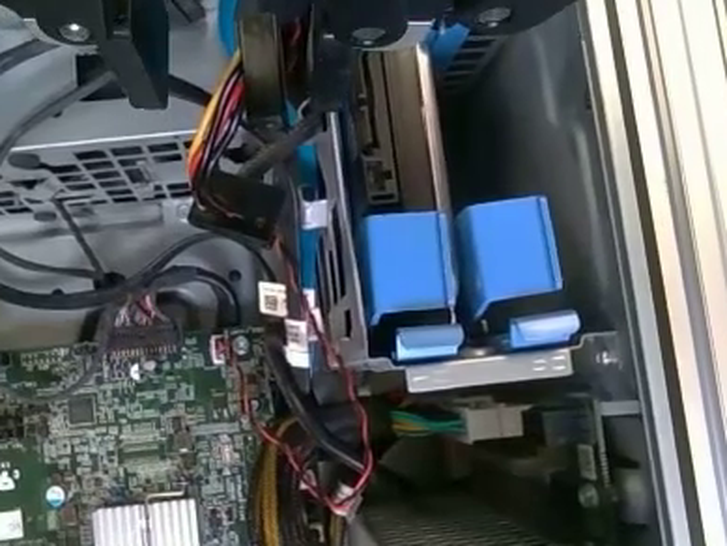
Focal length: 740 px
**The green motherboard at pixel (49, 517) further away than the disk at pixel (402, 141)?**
Yes.

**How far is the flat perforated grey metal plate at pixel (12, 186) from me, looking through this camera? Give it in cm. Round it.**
28cm.

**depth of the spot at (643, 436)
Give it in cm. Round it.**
20cm.

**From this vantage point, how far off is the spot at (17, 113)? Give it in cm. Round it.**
25cm.

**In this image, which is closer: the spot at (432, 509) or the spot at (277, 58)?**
The spot at (277, 58).

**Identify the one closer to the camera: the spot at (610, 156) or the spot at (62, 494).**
The spot at (610, 156).

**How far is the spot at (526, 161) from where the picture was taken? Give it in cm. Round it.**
26cm.

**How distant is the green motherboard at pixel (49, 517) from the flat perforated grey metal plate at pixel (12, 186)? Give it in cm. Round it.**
14cm.

